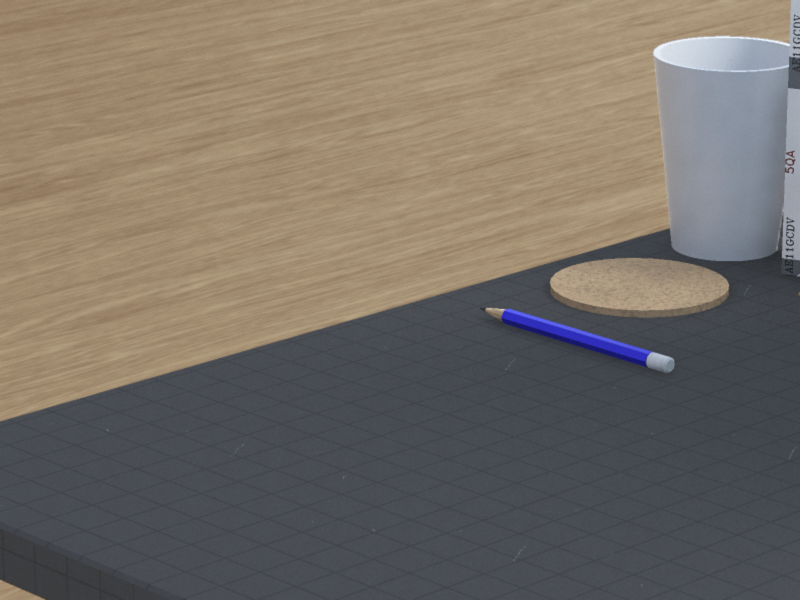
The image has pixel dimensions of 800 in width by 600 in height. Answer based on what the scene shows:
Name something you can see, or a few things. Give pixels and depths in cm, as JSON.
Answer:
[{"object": "coaster", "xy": [639, 287], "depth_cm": 189.7}]

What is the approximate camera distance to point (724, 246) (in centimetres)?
195.6

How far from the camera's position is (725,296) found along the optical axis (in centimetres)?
188.8

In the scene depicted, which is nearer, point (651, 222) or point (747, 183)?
point (747, 183)

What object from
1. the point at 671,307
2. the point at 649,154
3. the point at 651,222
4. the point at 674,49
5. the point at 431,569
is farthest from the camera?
the point at 649,154

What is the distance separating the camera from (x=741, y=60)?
199.4cm

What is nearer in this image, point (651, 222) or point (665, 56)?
point (665, 56)

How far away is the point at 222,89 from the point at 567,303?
4.232m

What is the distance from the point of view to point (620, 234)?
520.9 centimetres

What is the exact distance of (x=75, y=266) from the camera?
198.69 inches

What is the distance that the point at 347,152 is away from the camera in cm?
566.6

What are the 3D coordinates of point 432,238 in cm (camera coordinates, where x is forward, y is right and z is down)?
(518.8, 4.9, -9.2)

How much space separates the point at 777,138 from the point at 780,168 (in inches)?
0.79

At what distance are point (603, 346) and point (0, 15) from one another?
4.955 meters

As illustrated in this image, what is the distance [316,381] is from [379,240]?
3424mm

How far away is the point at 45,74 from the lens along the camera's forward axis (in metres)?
6.181

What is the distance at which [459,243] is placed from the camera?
5.163 metres

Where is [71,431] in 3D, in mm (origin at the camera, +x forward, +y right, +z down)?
(1683, -159, 64)
